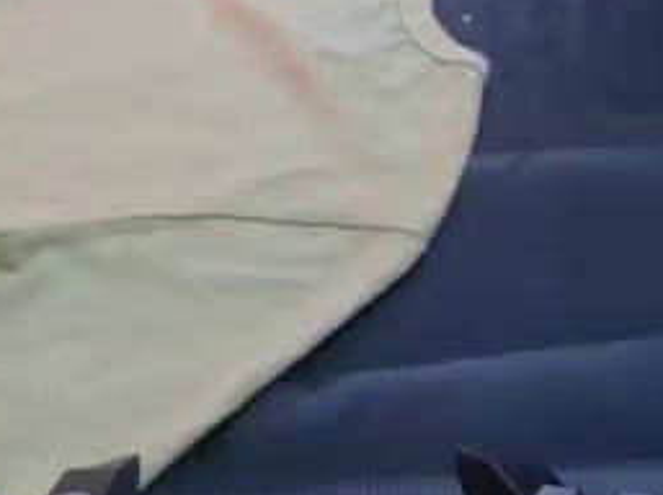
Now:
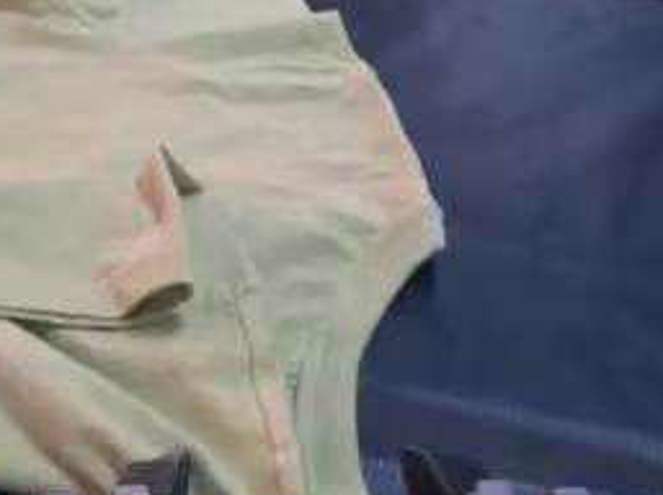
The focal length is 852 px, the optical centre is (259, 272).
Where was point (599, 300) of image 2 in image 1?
[589, 57]
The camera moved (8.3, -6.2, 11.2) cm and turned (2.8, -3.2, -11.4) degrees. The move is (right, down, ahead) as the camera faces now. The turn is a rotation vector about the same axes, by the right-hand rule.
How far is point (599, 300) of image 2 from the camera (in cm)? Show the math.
Match in image 1: (589, 57)
Lens distortion: small
Without the rotation = (589, 57) rotated by (-2.8, 3.2, 11.4) degrees = (674, 171)
Shift in y = 171 − 300 = -129 px
Pixels from centre = 171 − 272 = -101 px
Depth = (focal length × move down − pixels from centre × move ahead) ÷ shift = (852 × (-6.2) − (-101) × 11.2) ÷ (-129) = (-5282.4 − (-1131.2)) ÷ (-129) = -4151.2 ÷ (-129) = 32.2 cm
